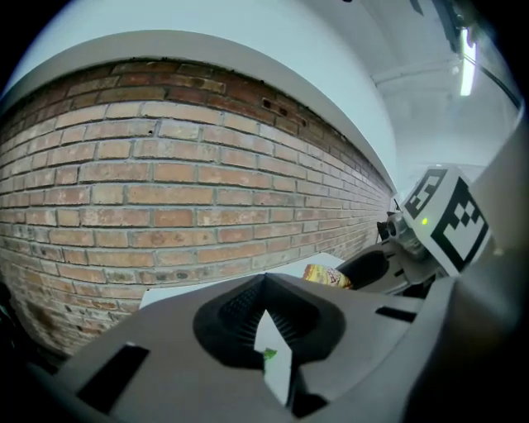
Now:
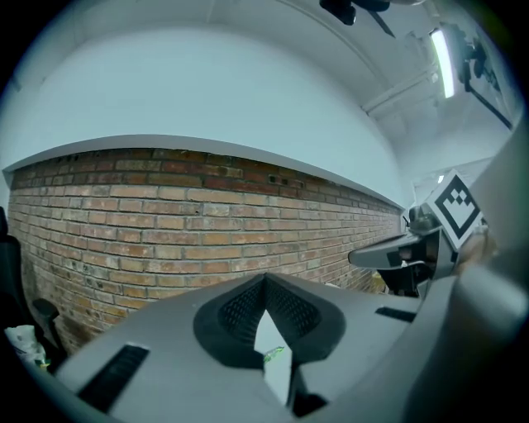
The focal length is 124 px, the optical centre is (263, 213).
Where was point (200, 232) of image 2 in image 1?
[151, 161]
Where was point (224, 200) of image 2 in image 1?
[193, 117]
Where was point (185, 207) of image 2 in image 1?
[136, 126]
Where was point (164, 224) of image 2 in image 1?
[106, 152]
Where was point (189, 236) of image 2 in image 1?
[135, 168]
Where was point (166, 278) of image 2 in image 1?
[105, 235]
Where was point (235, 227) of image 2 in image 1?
[205, 157]
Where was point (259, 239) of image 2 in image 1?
[241, 180]
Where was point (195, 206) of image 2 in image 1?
[149, 124]
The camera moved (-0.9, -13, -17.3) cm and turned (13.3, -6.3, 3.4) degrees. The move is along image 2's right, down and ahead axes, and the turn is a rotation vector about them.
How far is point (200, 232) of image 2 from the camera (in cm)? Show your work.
Match in image 1: (151, 161)
Lens distortion: too large to triangulate
Depth by eye ≈ 46.7 cm
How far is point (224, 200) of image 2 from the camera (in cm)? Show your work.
Match in image 1: (193, 117)
Lens distortion: too large to triangulate
Depth by eye ≈ 51.7 cm
